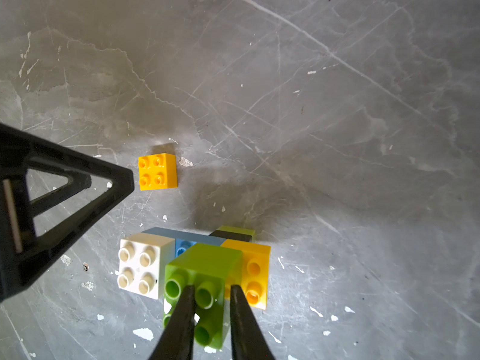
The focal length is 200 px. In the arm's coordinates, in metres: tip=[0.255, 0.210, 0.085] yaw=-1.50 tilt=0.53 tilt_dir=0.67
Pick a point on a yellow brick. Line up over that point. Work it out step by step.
Yellow brick: pixel (157, 166)
Going straight down, the gripper lands at: (211, 295)
Gap right in the image ~ -0.072 m
Gap up in the image ~ 0.058 m
Image right, in the arm's axes = (cos(yaw), sin(yaw)) = (cos(-1.50), sin(-1.50)) = (0.071, -0.997)
Image up, in the arm's axes = (-sin(yaw), cos(yaw)) = (0.997, 0.071)
Move = gap right * image right + gap up * image up = -0.072 * (0.071, -0.997) + 0.058 * (0.997, 0.071) = (0.053, 0.076) m
Target = tip + move = (0.255, 0.210) + (0.053, 0.076) = (0.308, 0.286) m
Length of the move = sqrt(0.053**2 + 0.076**2) = 0.093 m
Lined up before the move (within 0.02 m)? 0.093 >= 0.02, so no
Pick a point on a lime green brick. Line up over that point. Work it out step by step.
Lime green brick: pixel (231, 229)
Going straight down, the gripper lands at: (211, 295)
Gap right in the image ~ -0.007 m, ignoring height (the point only appears right of the landing spot because of the viewpoint)
Gap up in the image ~ 0.011 m
Image right, in the arm's axes = (cos(yaw), sin(yaw)) = (cos(-1.50), sin(-1.50)) = (0.071, -0.997)
Image up, in the arm's axes = (-sin(yaw), cos(yaw)) = (0.997, 0.071)
Move = gap right * image right + gap up * image up = -0.007 * (0.071, -0.997) + 0.011 * (0.997, 0.071) = (0.010, 0.008) m
Target = tip + move = (0.255, 0.210) + (0.010, 0.008) = (0.265, 0.218) m
Length of the move = sqrt(0.010**2 + 0.008**2) = 0.013 m
Lined up before the move (within 0.02 m)? 0.013 < 0.02, so yes
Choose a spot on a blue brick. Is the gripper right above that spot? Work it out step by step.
Blue brick: pixel (185, 239)
Going straight down, the gripper lands at: (211, 295)
Gap right in the image ~ -0.027 m
Gap up in the image ~ 0.013 m
Image right, in the arm's axes = (cos(yaw), sin(yaw)) = (cos(-1.50), sin(-1.50)) = (0.071, -0.997)
Image up, in the arm's axes = (-sin(yaw), cos(yaw)) = (0.997, 0.071)
Move = gap right * image right + gap up * image up = -0.027 * (0.071, -0.997) + 0.013 * (0.997, 0.071) = (0.011, 0.028) m
Target = tip + move = (0.255, 0.210) + (0.011, 0.028) = (0.266, 0.238) m
Length of the move = sqrt(0.011**2 + 0.028**2) = 0.030 m
Lined up (within 0.02 m)? 0.030 >= 0.02, so no
